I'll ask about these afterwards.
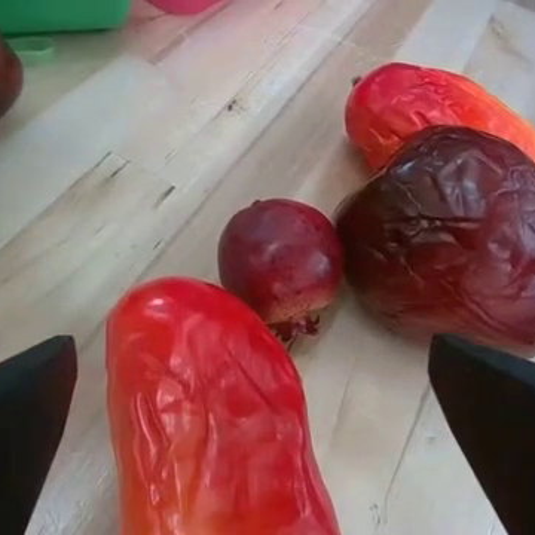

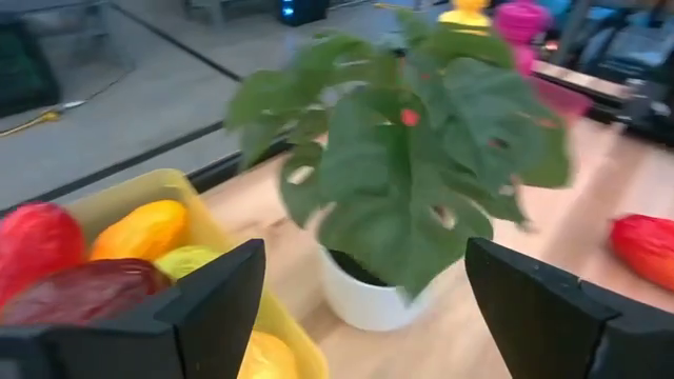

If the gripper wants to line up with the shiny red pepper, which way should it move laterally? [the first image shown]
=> Left
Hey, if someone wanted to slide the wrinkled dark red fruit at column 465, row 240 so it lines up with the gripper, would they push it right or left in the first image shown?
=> Left
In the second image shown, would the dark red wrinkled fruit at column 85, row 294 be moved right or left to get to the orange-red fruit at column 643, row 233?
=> Right
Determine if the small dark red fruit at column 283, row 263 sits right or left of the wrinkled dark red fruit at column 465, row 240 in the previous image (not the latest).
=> Left
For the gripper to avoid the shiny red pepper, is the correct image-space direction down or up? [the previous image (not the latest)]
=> Up
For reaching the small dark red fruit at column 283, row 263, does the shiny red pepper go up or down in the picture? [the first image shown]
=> Up
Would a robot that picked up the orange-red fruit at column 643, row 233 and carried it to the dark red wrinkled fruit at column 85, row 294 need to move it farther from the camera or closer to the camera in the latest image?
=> Closer
